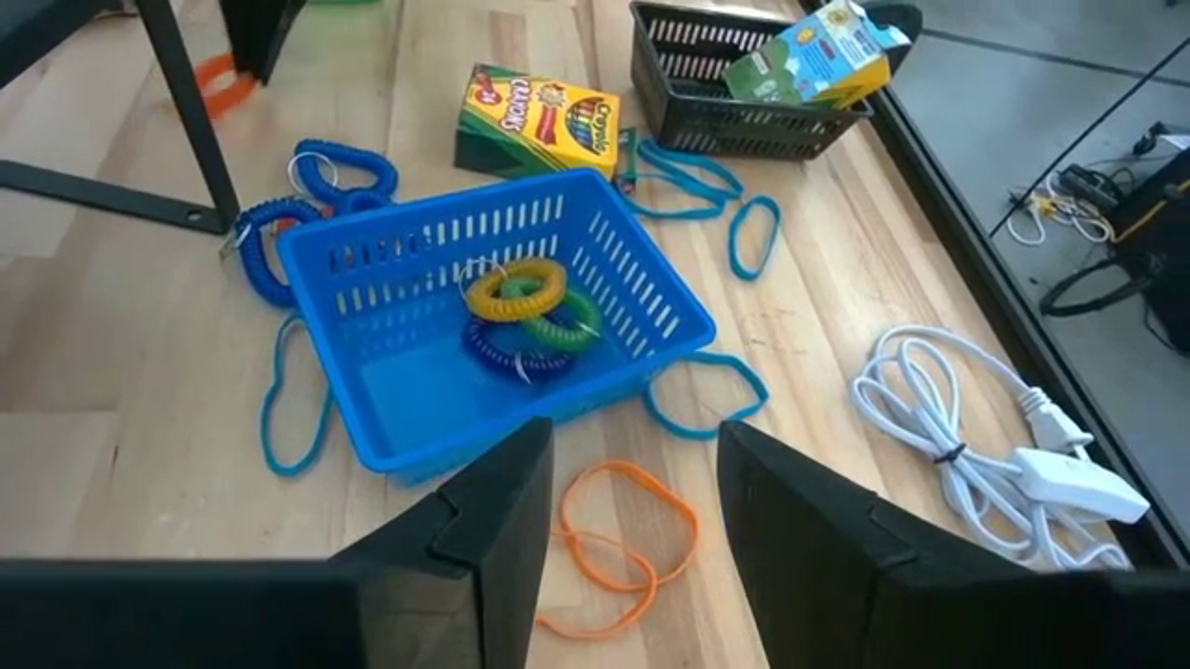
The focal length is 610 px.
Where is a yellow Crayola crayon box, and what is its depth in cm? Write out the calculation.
Location: (540, 123)
Opposite edges: (459, 113), (616, 144)
Span in the image = √((616 - 459)² + (144 - 113)²) = 160 px
Actual span ≈ 9.5 cm
Distance = focal length · actual span / span in the image = 610 · 9.5 / 160 = 36.2 cm
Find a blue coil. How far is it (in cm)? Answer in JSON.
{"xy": [287, 207], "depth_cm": 29.4}
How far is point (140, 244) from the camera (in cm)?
28.6
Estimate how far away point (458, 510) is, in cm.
6.9
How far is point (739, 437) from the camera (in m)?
0.094
